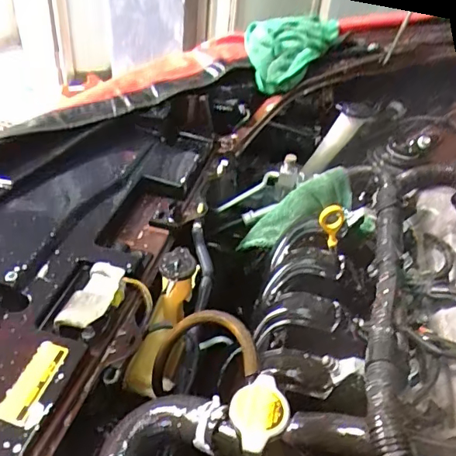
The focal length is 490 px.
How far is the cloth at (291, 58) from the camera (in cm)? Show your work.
Endpoints: (244, 36), (338, 36)
True span: about 16.1 cm
Span in pixels = 338 - 244 = 94 px
Depth = focal length * true span / span in pixels = 490 * 16.1 / 94 = 83.9 cm
